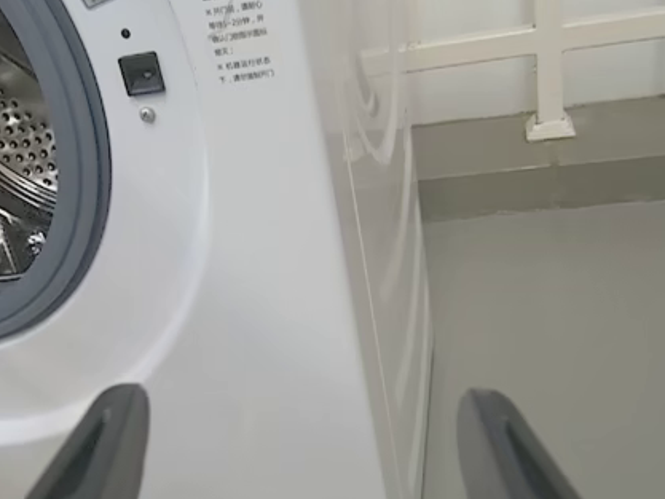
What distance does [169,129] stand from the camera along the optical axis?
0.424 m

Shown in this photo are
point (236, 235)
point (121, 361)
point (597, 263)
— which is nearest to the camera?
point (236, 235)

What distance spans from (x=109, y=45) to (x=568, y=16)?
0.924 meters

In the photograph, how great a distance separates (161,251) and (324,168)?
0.398 ft

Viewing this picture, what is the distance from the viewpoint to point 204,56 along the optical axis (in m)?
0.384

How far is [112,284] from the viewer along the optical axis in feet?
1.584

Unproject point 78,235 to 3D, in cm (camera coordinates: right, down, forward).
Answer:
(-15.2, -0.8, 46.3)

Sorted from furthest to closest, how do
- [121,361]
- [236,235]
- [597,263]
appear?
[597,263]
[121,361]
[236,235]

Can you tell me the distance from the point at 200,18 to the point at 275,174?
0.281ft

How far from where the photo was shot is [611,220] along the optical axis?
43.97 inches

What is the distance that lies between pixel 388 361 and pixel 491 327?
1.437 feet

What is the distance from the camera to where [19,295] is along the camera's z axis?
493mm

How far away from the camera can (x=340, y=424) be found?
0.485m

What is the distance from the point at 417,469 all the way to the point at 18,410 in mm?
330

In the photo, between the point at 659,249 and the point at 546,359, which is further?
the point at 659,249

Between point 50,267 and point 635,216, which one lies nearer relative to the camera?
point 50,267

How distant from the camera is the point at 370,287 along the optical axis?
471 mm

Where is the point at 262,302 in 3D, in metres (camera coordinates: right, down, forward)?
(-0.041, 0.031, 0.448)

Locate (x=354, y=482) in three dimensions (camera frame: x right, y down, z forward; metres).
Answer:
(0.014, 0.153, 0.507)

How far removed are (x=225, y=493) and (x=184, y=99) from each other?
27.4 centimetres

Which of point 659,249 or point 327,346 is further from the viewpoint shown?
point 659,249

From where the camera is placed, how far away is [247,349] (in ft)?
1.531

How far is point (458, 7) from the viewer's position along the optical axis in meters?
1.185
